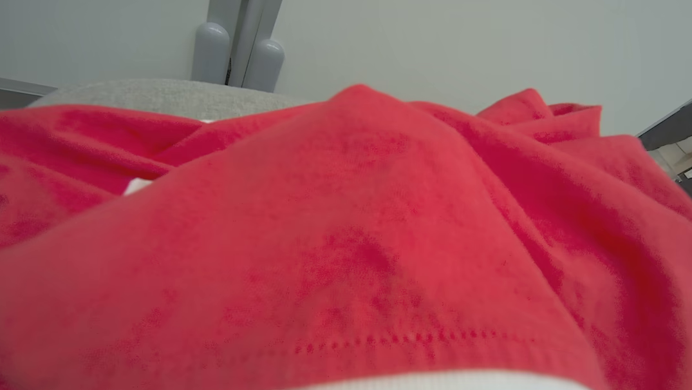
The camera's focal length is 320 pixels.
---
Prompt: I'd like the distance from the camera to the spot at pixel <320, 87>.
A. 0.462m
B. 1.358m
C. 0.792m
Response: A

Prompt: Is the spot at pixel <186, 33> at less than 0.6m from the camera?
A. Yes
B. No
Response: A

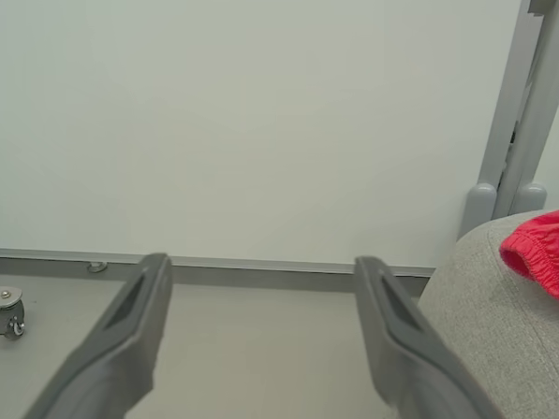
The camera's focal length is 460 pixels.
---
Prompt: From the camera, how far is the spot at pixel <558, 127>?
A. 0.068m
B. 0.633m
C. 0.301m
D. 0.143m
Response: B

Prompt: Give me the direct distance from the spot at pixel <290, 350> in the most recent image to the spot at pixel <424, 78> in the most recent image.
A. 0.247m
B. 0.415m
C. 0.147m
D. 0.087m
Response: B

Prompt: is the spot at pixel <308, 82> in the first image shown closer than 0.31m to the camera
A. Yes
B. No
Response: B

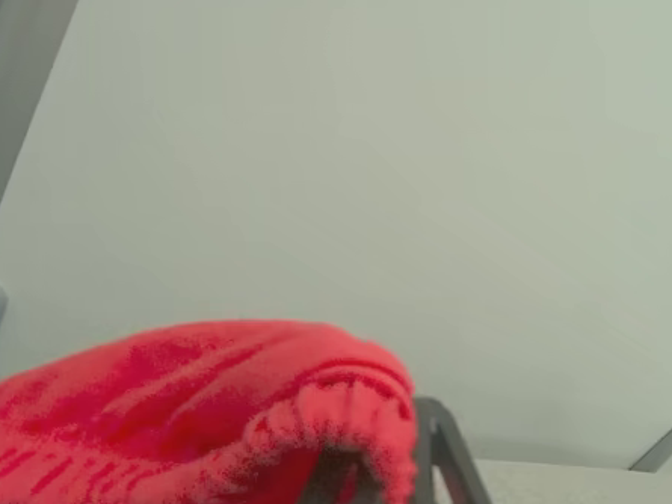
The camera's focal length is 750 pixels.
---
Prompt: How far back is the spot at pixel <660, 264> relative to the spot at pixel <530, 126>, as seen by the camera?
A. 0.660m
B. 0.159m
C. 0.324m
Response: B

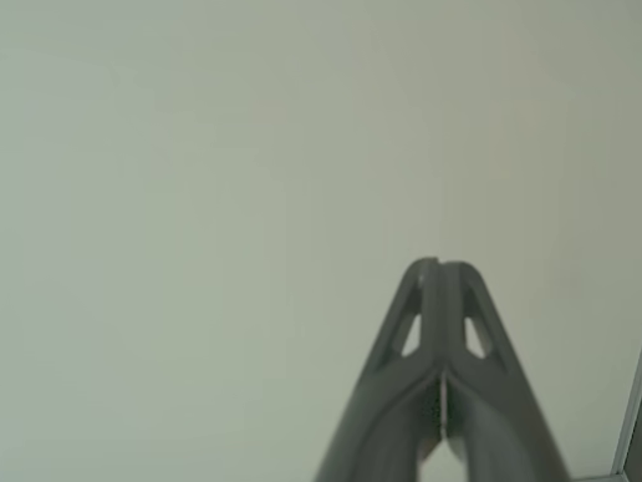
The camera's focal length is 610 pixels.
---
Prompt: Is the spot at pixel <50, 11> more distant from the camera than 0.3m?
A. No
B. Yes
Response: B

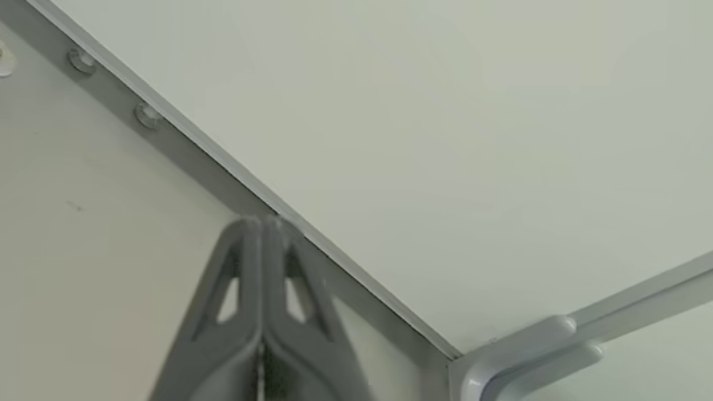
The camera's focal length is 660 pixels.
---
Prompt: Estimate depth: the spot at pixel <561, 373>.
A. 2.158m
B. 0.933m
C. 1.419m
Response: B

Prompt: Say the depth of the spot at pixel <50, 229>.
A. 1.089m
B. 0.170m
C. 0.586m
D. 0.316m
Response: C

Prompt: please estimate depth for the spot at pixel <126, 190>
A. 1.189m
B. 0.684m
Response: B

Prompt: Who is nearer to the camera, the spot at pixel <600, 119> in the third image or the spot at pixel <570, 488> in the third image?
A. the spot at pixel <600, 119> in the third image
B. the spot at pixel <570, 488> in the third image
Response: B

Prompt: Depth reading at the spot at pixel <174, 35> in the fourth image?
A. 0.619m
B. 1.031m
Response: A

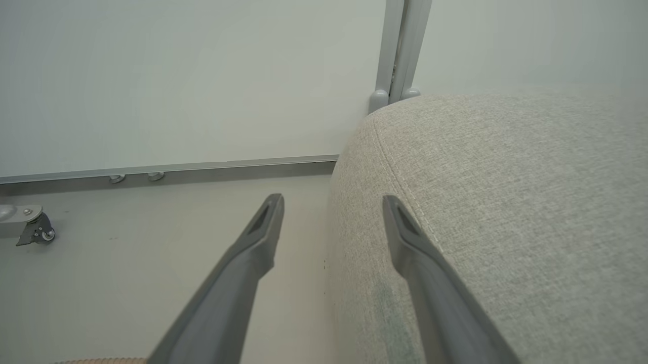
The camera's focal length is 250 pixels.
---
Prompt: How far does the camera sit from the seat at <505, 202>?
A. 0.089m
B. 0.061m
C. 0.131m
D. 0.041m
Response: C

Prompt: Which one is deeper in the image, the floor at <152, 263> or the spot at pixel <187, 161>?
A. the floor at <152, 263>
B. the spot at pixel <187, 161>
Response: B

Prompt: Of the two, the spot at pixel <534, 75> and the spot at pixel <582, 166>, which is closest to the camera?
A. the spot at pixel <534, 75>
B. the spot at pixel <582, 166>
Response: B

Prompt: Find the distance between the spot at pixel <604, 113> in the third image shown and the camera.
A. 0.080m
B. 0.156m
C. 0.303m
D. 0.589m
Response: D

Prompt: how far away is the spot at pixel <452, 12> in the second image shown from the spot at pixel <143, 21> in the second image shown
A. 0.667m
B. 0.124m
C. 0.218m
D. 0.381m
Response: D

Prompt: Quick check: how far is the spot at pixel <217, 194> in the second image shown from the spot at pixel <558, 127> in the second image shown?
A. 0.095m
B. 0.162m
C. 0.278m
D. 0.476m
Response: D

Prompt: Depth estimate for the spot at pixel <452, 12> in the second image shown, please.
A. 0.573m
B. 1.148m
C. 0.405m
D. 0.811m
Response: A

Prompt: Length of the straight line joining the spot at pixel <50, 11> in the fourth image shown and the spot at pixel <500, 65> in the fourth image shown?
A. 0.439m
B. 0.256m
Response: A

